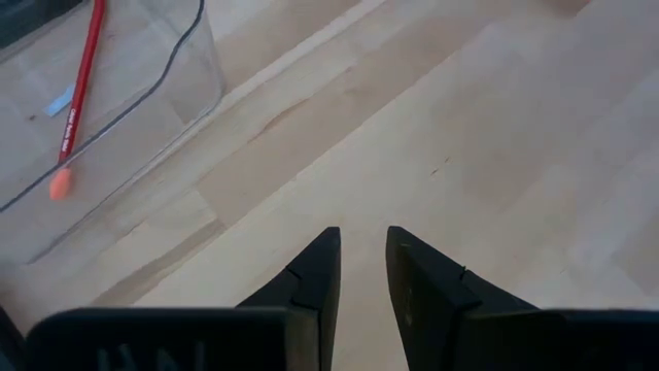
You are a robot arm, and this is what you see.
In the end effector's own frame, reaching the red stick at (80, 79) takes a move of 22cm left, 5cm up and 19cm forward.
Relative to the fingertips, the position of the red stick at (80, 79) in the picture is higher.
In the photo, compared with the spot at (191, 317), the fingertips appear higher.
